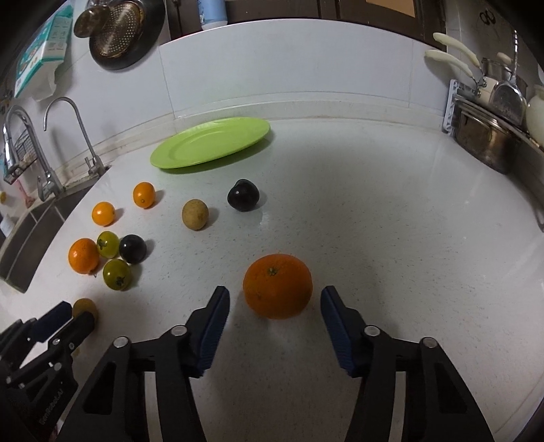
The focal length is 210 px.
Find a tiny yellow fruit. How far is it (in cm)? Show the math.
Position in the image: (195, 214)
Endpoints: (188, 227), (201, 200)
Span in pixels = √((201 - 188)² + (227 - 200)²) = 30 px
Actual span ≈ 2.7 cm
Depth = focal length · actual span / span in pixels = 210 · 2.7 / 30 = 18.9 cm
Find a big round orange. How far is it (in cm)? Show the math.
Position in the image: (278, 286)
Endpoints: (243, 291), (312, 281)
Span in pixels = √((312 - 243)² + (291 - 281)²) = 70 px
Actual span ≈ 3.9 cm
Depth = focal length · actual span / span in pixels = 210 · 3.9 / 70 = 11.7 cm
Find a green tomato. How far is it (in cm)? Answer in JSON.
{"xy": [118, 276], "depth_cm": 13.5}
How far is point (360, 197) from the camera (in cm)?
20.6
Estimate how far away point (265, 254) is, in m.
0.165
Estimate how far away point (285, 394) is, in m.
0.093
